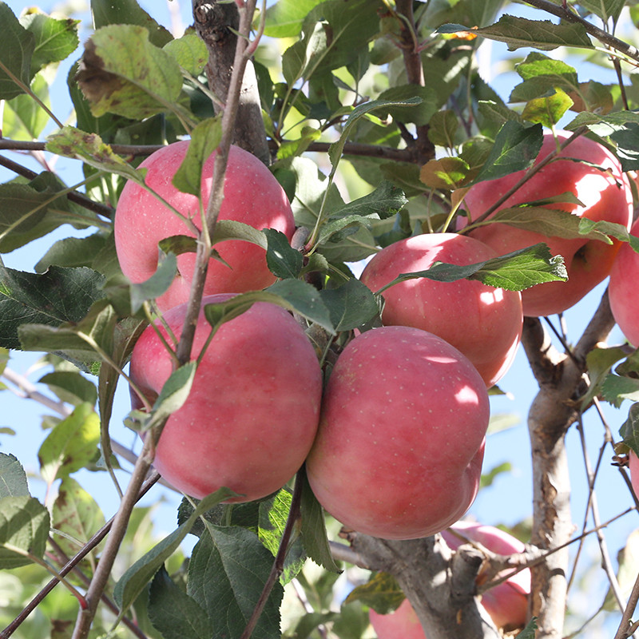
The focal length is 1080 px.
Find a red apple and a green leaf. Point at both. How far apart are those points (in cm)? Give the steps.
Red apple: pixel (399, 434), depth ≈ 41.8 cm
Green leaf: pixel (501, 270), depth ≈ 46.3 cm
Gap in the image plane ≈ 8.0 cm
Depth gap = 46.3 - 41.8 = 4.5 cm
Straight-line distance = √(gap in the image plane² + depth gap²) = √(8.0² + 4.5²) = 9.2 cm
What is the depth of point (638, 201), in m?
0.575
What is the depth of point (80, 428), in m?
0.652
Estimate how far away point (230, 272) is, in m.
0.474
